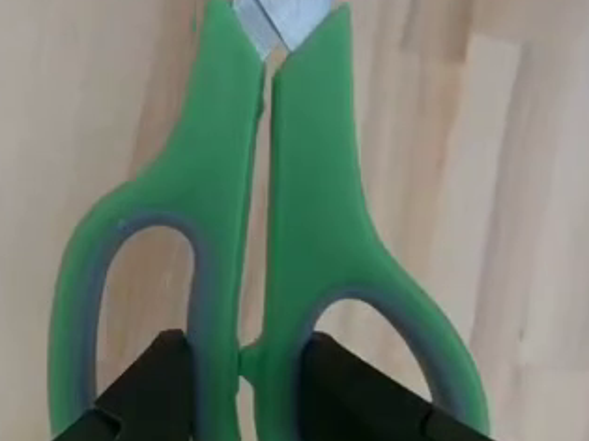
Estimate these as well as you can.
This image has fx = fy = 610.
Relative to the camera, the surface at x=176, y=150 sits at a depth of 10 centimeters.
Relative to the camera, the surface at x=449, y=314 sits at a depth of 25 centimeters.
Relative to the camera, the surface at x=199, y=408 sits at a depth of 10 centimeters.
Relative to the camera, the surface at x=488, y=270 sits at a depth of 25 centimeters.
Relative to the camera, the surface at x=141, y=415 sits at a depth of 7 centimeters.
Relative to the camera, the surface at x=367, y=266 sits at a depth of 10 centimeters.
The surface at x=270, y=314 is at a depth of 10 centimeters.
